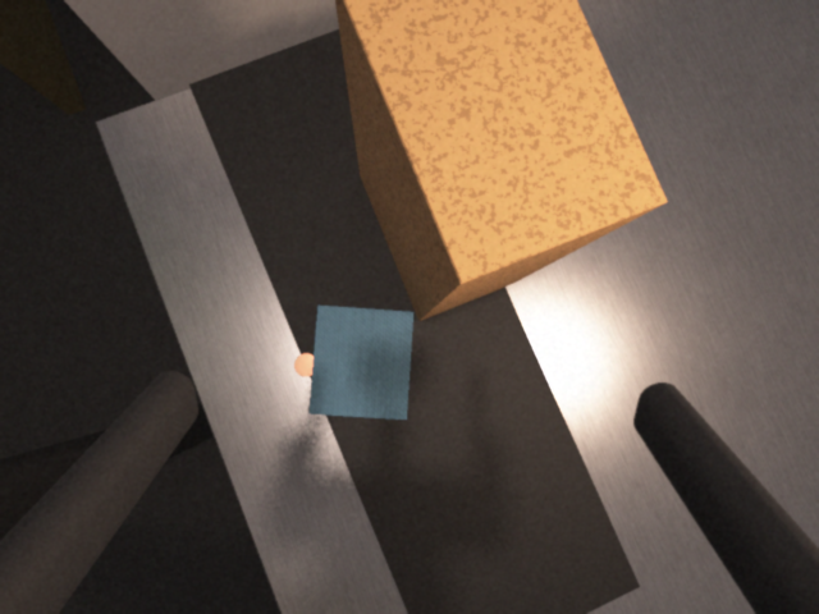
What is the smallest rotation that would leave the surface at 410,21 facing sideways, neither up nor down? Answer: 90 deg.
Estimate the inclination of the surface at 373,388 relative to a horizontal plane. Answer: 0 deg.
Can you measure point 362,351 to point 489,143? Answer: 8 inches.
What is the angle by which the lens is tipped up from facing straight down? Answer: 6 deg.
